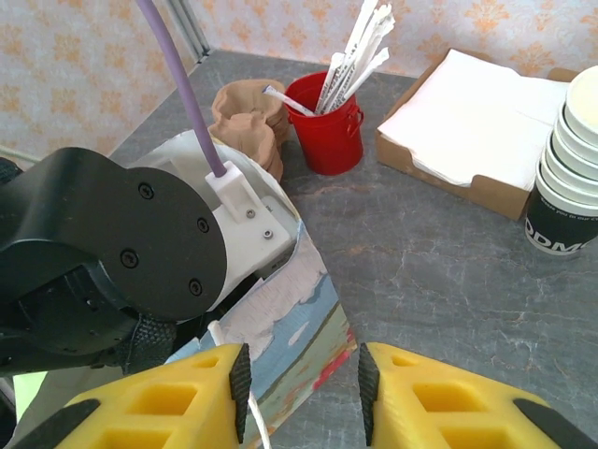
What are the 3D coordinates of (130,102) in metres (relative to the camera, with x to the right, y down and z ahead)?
(-0.385, -0.265, 0.809)

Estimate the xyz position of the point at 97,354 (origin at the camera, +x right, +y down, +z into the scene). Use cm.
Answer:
(-9.2, 6.0, 16.3)

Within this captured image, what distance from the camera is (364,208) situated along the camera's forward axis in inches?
19.85

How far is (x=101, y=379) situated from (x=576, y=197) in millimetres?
396

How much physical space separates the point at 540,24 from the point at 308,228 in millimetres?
420

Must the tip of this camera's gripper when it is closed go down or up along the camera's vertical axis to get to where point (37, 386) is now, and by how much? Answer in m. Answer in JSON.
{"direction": "down", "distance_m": 0.060}

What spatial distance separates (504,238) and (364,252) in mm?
165

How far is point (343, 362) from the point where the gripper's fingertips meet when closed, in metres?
0.325

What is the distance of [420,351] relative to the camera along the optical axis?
1.268ft

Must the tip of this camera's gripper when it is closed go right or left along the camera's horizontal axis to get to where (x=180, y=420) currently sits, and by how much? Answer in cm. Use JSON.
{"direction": "left", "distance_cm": 2.0}

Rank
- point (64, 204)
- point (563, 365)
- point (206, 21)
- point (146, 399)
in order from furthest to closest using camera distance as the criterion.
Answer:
point (206, 21) → point (563, 365) → point (64, 204) → point (146, 399)

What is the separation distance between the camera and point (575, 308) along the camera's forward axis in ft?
1.220

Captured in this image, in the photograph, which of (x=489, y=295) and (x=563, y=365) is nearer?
(x=563, y=365)

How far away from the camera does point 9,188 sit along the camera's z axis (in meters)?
0.126

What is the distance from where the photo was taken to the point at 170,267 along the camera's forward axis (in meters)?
0.127

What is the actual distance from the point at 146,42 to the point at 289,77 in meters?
0.345

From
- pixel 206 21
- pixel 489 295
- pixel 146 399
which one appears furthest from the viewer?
pixel 206 21

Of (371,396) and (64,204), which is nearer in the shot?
(371,396)

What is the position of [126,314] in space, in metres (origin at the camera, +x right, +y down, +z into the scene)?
(-0.057, 0.030, 0.117)

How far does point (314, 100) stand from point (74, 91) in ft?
1.649

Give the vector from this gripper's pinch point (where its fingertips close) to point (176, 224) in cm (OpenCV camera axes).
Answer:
(-4.7, -3.4, 4.1)

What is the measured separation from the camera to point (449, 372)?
72mm

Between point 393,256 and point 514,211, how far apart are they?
0.151m

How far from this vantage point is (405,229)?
47.0 cm

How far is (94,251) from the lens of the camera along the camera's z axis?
0.340ft

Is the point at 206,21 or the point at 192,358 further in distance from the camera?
the point at 206,21

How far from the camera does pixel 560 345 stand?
357 mm
